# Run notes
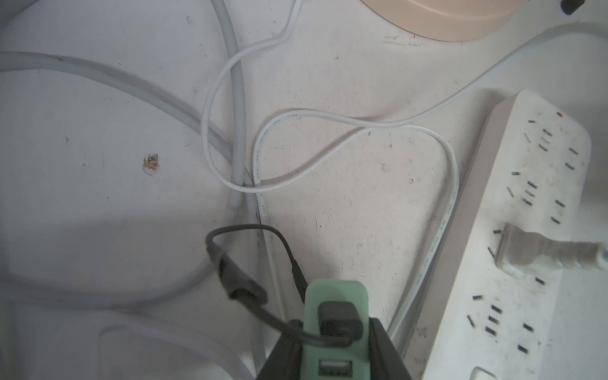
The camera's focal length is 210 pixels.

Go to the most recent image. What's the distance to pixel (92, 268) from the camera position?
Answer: Approx. 12.2 centimeters
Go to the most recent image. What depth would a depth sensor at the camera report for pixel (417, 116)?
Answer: Approx. 16.9 centimeters
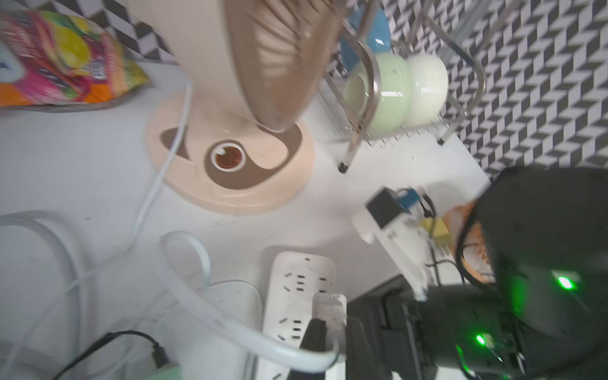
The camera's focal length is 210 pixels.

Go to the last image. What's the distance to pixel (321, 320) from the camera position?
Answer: Approx. 8.7 centimeters
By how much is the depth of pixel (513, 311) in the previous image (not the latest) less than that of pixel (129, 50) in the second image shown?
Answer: 20.1 centimeters
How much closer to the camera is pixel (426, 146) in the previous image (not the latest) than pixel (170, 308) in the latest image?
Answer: 4.1 centimeters
